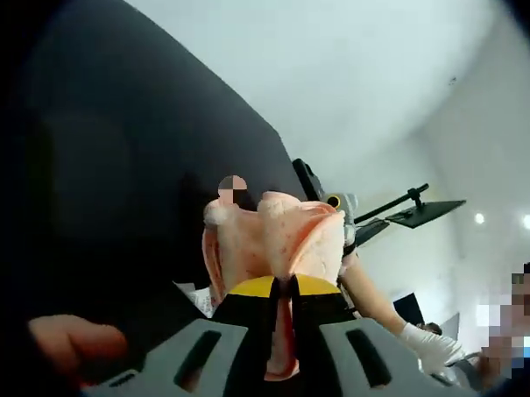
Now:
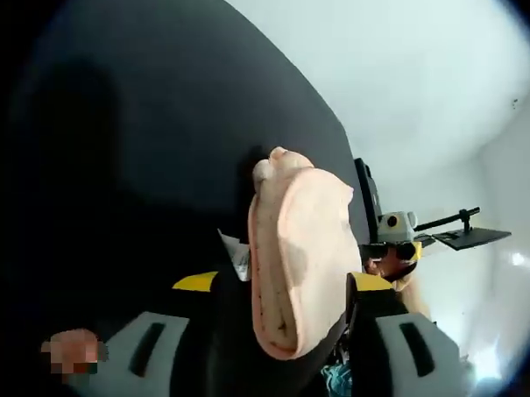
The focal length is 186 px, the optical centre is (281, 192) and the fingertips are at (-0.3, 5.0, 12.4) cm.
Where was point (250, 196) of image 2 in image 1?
[199, 228]
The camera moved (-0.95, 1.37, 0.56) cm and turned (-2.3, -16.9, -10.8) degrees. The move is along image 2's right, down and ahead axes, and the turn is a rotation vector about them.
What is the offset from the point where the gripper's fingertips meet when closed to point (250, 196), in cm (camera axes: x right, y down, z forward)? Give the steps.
Same point in image 1: (199, 228)
Lens distortion: too large to triangulate
Depth: about 16.4 cm
Right of the camera = (x - centre x) * depth / focal length = (250 - 281) * 16.4 / 186 = -2.7 cm
Down from the camera = (y - centre y) * depth / focal length = (196 - 192) * 16.4 / 186 = 0.4 cm
From the fingertips = (right, down, depth) - fingertips = (-2.7, 0.4, 16.4) - (-0.3, 5.0, 12.4) = (-2.4, -4.6, 4.0) cm
Between the fingers? no
